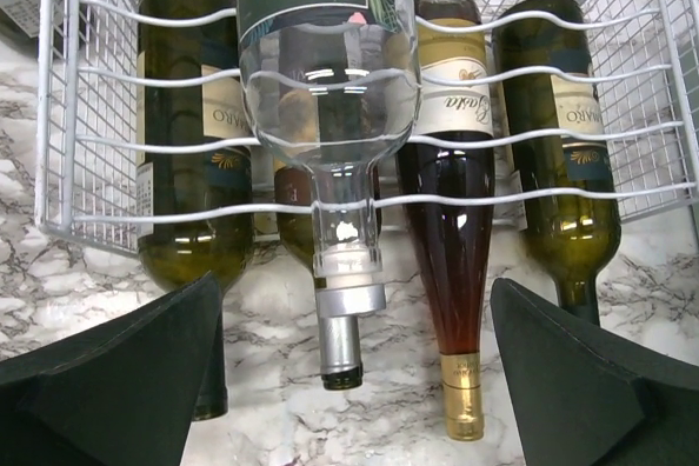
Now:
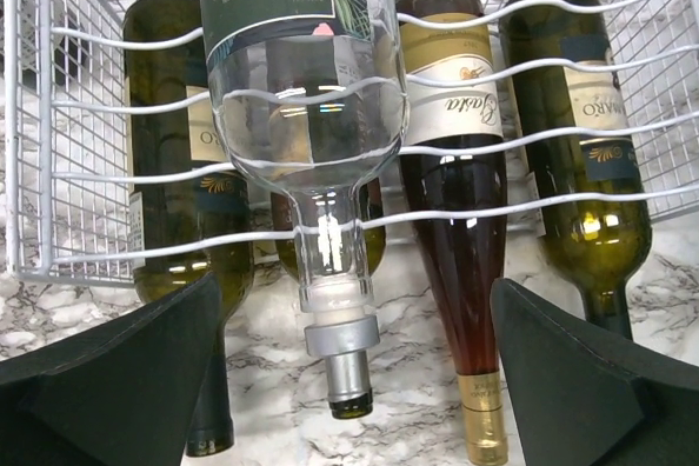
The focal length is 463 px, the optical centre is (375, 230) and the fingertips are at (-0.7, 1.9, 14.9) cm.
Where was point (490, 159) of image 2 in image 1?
[481, 156]
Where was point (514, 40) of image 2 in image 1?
[506, 50]
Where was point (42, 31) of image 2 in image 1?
out of view
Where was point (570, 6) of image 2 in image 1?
[559, 21]
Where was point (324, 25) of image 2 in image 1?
[358, 14]
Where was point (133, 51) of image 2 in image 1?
[154, 27]
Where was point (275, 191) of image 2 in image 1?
[295, 165]
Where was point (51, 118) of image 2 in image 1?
[75, 82]
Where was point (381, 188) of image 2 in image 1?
[379, 178]
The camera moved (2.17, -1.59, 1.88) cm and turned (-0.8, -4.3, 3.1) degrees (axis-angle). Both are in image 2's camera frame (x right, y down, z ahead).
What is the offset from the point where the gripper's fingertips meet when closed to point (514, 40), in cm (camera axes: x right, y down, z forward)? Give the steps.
Match in image 1: (506, 50)
Lens distortion: small
With the camera's turn undone = (506, 50) rotated by (0.8, 4.3, -3.1) degrees = (535, 30)
Shift in x = 535 − 514 = 21 px
Pixels from centre = 535 − 375 = 160 px
Depth = (focal length × move right − pixels from centre × move ahead) / shift = (463 × 2.17 − 160 × 1.88) / 21 = (1004.71 − 300.8) / 21 = 703.91 / 21 = 33.5 cm
Right of the camera ≈ 10.2 cm
Down from the camera ≈ -13.9 cm
From the fingertips = (right, down, depth) − fingertips = (10.2, -13.9, 33.5) − (-0.7, 1.9, 14.9) = (10.9, -15.8, 18.6) cm
Would the fingertips close on that exact spot? no
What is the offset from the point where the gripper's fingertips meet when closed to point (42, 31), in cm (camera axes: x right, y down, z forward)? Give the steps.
Match in image 1: out of view, so can't triangulate
Depth ≈ 23.7 cm
Right of the camera ≈ -17.3 cm
Down from the camera ≈ -10.4 cm
From the fingertips = (right, down, depth) − fingertips = (-17.3, -10.4, 23.7) − (-0.7, 1.9, 14.9) = (-16.6, -12.3, 8.8) cm
Would the fingertips close on that exact spot? no
